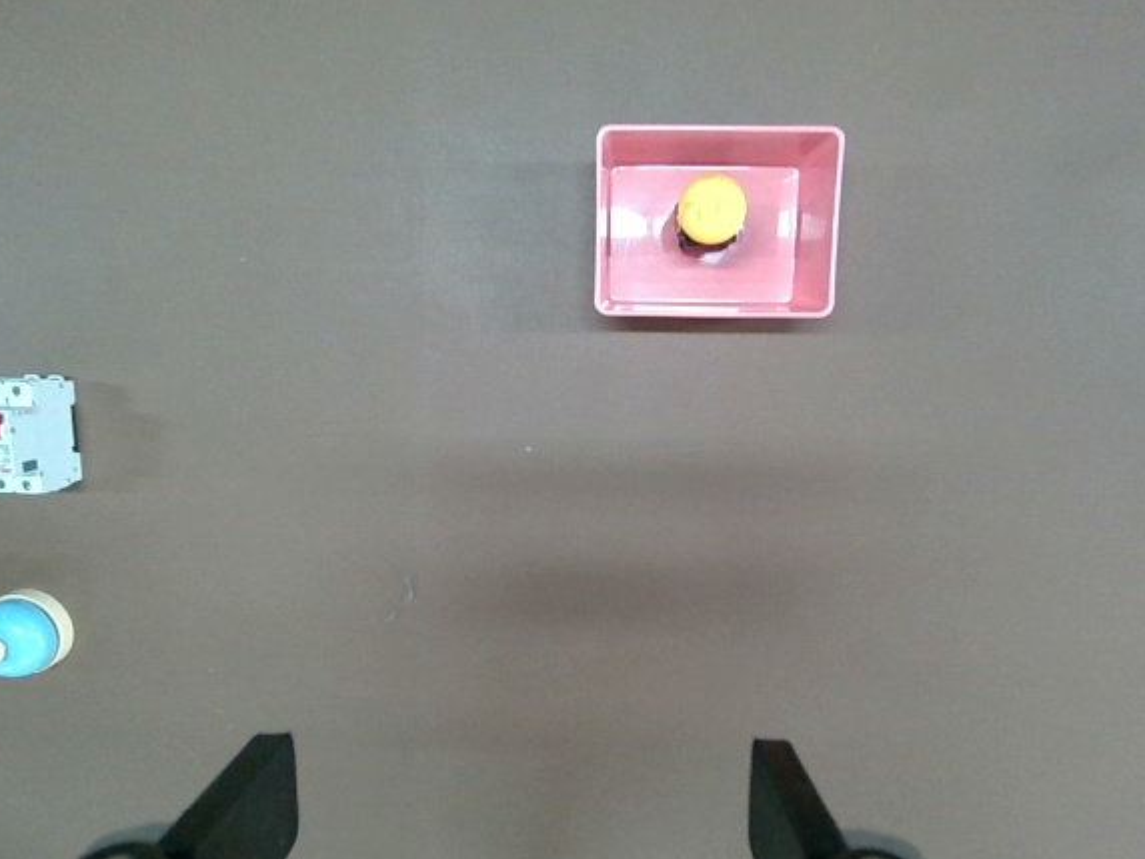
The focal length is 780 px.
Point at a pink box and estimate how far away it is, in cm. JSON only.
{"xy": [779, 269], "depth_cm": 53.0}
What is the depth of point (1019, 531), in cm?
56.1
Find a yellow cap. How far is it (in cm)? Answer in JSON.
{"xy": [711, 205], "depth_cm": 44.1}
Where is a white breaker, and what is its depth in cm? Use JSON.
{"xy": [13, 439], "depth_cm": 50.3}
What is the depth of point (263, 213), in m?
0.531
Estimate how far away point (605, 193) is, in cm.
49.8
